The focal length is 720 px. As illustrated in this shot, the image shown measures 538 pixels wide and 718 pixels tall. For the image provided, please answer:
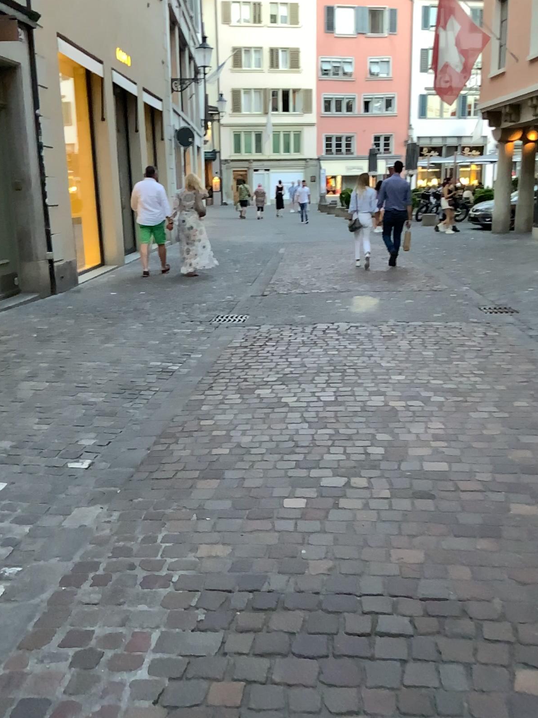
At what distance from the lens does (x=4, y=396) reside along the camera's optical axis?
15.1ft

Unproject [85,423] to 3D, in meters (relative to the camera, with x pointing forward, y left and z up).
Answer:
(4.15, 1.06, -0.38)

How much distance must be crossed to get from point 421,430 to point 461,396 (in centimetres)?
70

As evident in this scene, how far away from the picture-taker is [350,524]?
281cm

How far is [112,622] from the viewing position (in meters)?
2.23

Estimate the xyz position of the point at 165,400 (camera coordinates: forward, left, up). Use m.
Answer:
(4.56, 0.66, -0.26)

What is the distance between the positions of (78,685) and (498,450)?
7.67ft

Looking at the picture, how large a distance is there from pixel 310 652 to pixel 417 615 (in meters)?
0.38

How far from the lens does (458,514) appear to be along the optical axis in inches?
113

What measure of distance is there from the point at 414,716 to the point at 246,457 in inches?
75.0

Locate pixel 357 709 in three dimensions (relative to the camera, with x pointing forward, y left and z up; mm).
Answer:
(1809, -222, -882)

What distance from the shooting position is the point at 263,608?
2258mm

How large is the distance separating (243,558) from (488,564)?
86 cm

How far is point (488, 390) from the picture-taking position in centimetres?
456

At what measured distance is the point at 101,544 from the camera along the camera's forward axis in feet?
8.97

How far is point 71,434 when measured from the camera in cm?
399

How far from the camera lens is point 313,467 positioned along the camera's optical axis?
11.2 feet
